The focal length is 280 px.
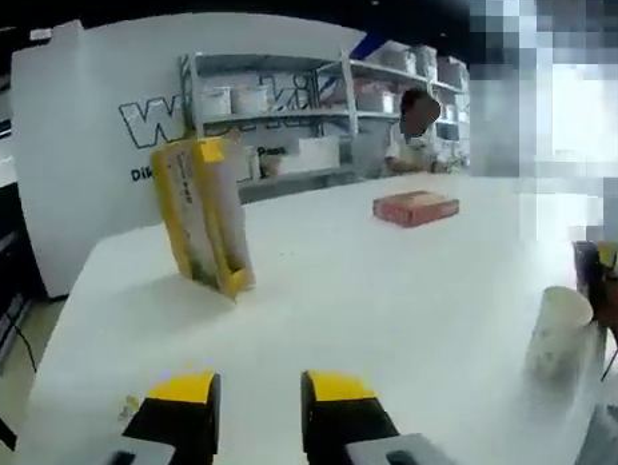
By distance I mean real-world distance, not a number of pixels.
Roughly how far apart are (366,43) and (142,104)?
3134mm

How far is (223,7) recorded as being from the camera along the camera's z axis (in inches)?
87.71

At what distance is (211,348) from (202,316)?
0.080 m

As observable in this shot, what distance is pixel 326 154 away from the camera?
2.780 metres

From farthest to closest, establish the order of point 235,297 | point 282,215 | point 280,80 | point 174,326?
point 280,80
point 282,215
point 235,297
point 174,326

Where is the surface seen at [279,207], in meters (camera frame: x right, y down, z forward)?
(-0.107, -0.091, 1.035)

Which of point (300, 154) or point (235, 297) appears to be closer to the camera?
point (235, 297)

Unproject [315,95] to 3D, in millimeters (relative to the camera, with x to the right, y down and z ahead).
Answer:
(124, -1690, 3222)

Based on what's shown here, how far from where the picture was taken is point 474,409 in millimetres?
195

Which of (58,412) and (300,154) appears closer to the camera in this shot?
(58,412)

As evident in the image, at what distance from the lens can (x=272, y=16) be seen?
260.2 cm

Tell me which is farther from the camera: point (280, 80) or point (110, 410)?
point (280, 80)

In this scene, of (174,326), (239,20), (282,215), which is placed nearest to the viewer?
(174,326)

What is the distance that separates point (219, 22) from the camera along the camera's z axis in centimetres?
230.2

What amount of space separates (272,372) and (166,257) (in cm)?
47.7

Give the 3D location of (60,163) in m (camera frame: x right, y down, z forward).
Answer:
(-2.207, -0.671, 1.768)

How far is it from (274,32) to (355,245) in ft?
10.292

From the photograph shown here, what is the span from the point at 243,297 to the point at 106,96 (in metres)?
2.643

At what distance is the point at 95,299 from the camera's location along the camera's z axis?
16.41 inches

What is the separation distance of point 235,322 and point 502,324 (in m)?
0.373

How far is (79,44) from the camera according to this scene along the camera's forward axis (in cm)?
152.8

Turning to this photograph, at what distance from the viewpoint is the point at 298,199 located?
1.155 m

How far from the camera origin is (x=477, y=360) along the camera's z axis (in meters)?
0.256
